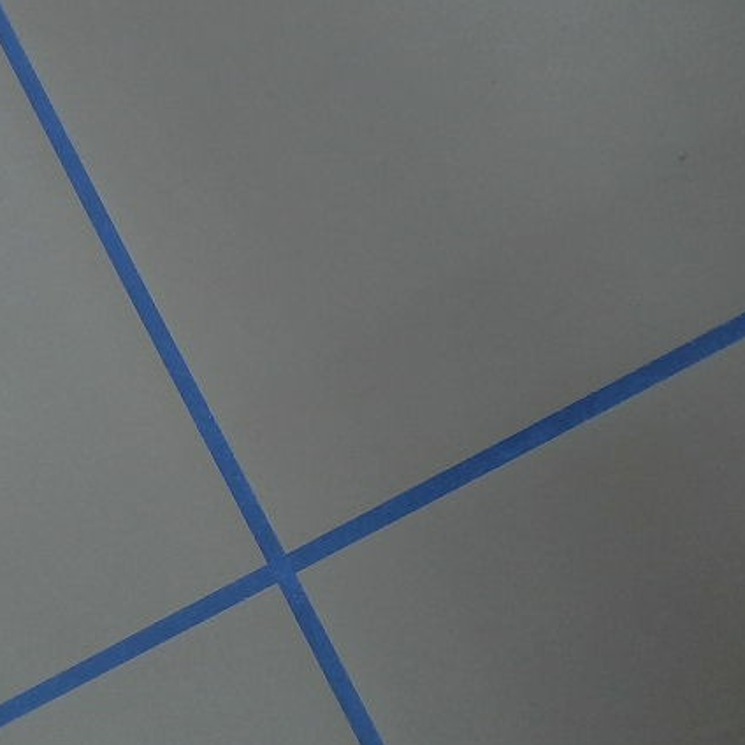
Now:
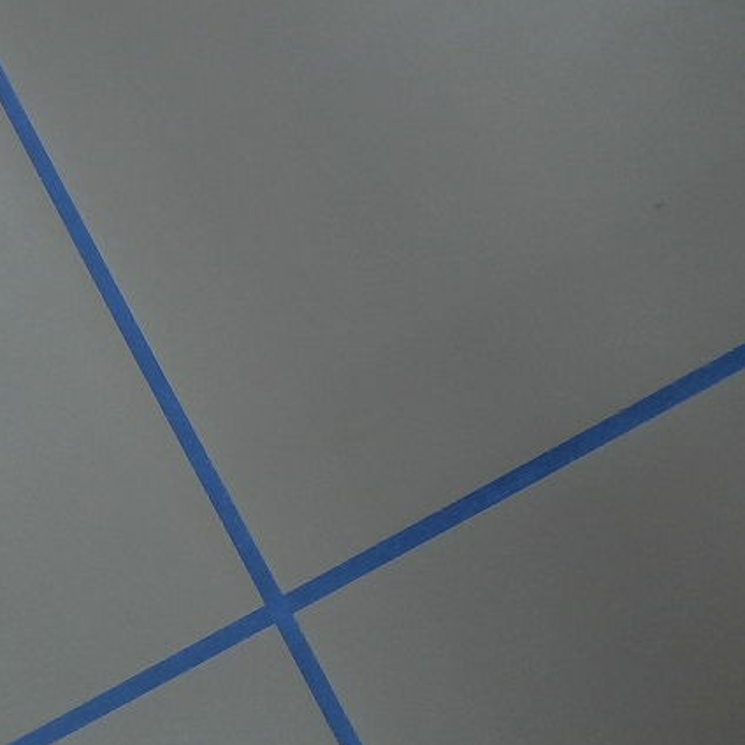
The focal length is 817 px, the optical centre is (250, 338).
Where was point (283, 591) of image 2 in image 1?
[286, 550]
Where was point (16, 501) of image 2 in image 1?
[12, 455]
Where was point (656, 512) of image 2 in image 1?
[671, 472]
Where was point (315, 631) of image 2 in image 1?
[318, 591]
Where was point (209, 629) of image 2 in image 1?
[210, 588]
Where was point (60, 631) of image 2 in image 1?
[56, 588]
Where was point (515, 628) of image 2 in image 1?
[524, 589]
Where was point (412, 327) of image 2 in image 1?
[424, 280]
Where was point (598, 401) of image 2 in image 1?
[614, 358]
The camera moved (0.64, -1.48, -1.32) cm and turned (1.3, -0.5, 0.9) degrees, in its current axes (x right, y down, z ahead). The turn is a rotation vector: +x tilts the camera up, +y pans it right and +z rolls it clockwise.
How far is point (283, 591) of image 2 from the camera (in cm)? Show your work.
Match in image 1: (286, 550)
Lens distortion: small
Without the rotation = (286, 550) rotated by (-1.3, 0.5, -0.9) degrees = (297, 569)
Disparity in y = 569 - 591 = -22 px
Pixels from centre = 569 - 338 = 231 px
Depth = (focal length * move down - pixels from centre * move ahead) / disparity = (817 * (-1.48) - 231 * (-1.32)) / (-22) = (-1209.16 - (-304.92)) / (-22) = -904.24 / (-22) = 41.1 cm
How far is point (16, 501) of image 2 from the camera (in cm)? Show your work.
Match in image 1: (12, 455)
Lens distortion: small
Without the rotation = (12, 455) rotated by (-1.3, 0.5, -0.9) degrees = (21, 477)
Disparity in y = 477 - 501 = -24 px
Pixels from centre = 477 - 338 = 139 px
Depth = (focal length * move down - pixels from centre * move ahead) / disparity = (817 * (-1.48) - 139 * (-1.32)) / (-24) = (-1209.16 - (-183.48)) / (-24) = -1025.68 / (-24) = 42.7 cm
